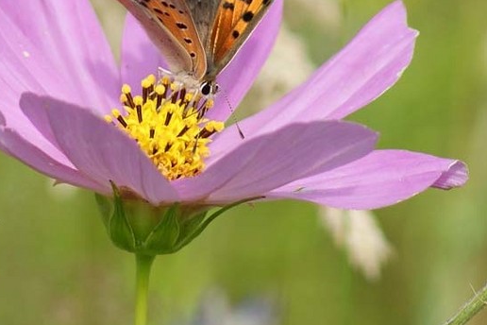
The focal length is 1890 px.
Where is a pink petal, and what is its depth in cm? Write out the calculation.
Pixel: (278, 161)
Opposite edges: (178, 193), (375, 132)
Span in pixels = sqrt((375 - 178)^2 + (193 - 132)^2) = 206 px
Actual span ≈ 2.3 cm
Distance = focal length * actual span / span in pixels = 1890 * 2.3 / 206 = 21.1 cm
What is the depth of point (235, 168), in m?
0.214
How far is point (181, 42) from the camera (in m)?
0.260
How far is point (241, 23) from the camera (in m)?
0.254
